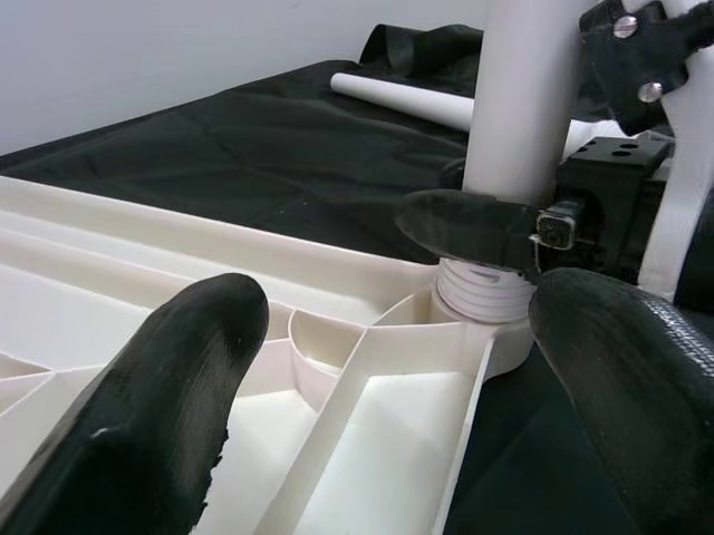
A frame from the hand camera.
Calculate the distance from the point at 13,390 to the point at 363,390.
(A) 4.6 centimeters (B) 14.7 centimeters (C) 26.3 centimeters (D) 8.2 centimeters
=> (B)
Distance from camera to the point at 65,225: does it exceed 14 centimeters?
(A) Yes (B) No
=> (A)
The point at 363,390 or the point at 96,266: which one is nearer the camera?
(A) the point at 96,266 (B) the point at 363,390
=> (B)
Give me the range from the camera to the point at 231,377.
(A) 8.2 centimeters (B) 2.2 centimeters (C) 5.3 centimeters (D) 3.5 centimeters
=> (A)
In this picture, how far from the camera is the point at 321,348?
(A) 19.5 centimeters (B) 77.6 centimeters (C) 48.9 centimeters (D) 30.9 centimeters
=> (A)
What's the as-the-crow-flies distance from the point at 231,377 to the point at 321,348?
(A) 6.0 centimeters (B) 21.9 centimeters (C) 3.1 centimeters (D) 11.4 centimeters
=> (D)
